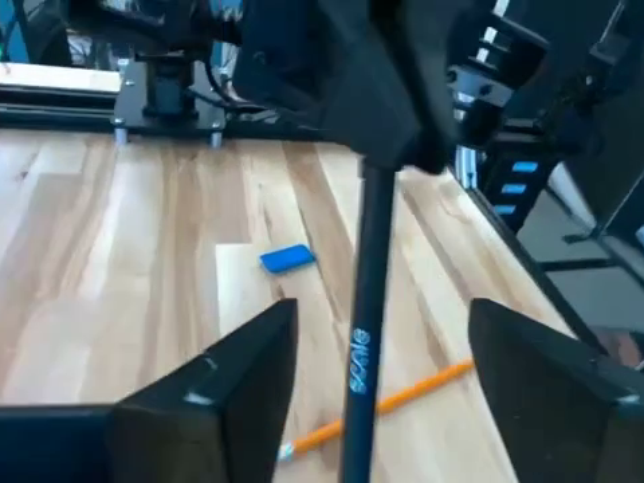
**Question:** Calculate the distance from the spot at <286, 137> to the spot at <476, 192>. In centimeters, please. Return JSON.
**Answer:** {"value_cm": 26.2}

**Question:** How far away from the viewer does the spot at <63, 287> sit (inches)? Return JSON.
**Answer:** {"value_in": 13.9}

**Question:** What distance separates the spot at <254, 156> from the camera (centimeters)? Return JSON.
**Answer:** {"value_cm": 54.7}

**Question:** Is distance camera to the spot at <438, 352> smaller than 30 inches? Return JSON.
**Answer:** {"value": true}

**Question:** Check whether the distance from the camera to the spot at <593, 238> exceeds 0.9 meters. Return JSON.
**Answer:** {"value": true}

